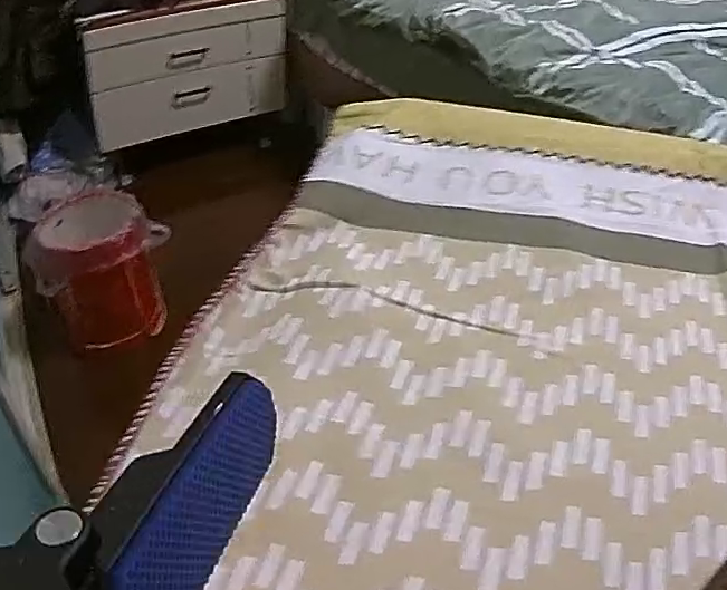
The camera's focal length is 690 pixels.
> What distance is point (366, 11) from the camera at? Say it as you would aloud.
five feet
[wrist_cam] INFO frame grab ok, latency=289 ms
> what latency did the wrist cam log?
289 ms
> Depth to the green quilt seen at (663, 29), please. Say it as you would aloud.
four feet
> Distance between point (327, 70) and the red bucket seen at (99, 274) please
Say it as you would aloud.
three feet
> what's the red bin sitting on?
the dark brown floor
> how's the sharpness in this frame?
a bit soft and grainy
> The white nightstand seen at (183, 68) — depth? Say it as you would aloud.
six feet
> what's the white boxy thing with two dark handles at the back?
It's a small drawer unit.
